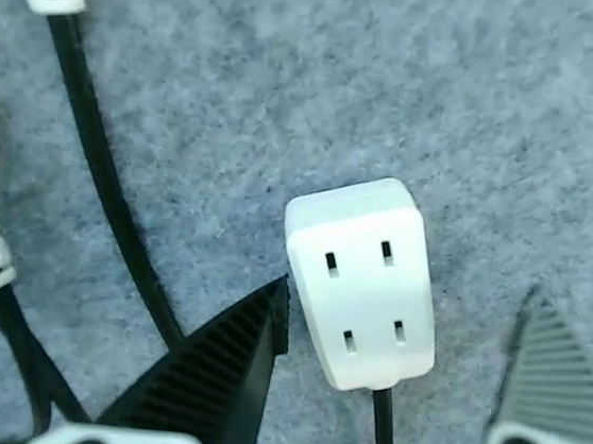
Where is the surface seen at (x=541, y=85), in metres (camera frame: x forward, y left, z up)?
(0.106, -0.055, 0.030)

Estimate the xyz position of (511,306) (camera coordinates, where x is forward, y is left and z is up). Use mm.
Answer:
(137, -62, -24)

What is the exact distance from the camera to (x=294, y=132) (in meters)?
0.109

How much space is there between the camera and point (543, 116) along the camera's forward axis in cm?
11.0

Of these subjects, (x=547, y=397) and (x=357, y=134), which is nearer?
(x=547, y=397)

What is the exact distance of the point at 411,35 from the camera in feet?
0.328

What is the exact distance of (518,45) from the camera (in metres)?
0.102

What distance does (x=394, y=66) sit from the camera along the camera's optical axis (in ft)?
0.337

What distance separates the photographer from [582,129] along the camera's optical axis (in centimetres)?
11.2

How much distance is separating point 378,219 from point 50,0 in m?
0.077

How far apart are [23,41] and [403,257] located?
9.1 centimetres

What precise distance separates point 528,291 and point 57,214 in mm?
125

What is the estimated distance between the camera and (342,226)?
106 millimetres

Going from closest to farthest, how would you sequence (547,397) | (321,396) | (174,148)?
(547,397) → (174,148) → (321,396)

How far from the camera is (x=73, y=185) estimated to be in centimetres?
11.2

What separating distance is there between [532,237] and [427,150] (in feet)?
0.132

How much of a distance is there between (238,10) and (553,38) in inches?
2.61

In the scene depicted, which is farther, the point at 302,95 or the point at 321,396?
the point at 321,396

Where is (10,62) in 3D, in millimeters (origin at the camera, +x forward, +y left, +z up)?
(99, 57, 32)

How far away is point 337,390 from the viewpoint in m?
0.149

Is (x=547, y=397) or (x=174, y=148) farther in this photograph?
(x=174, y=148)

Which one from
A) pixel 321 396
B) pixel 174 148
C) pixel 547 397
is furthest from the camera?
pixel 321 396
